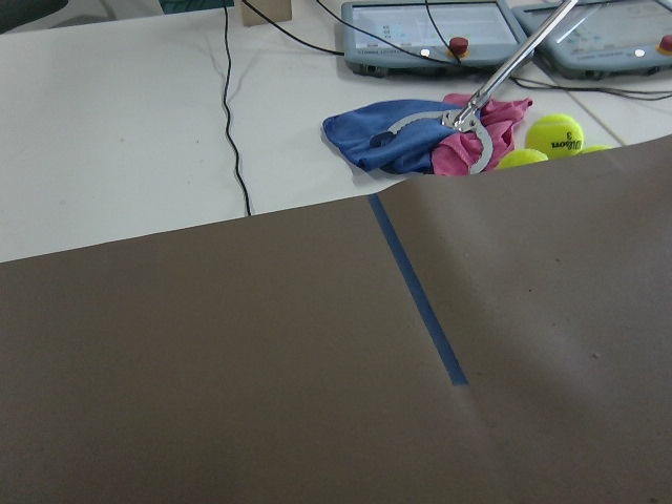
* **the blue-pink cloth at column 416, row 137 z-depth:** 64.6 centimeters
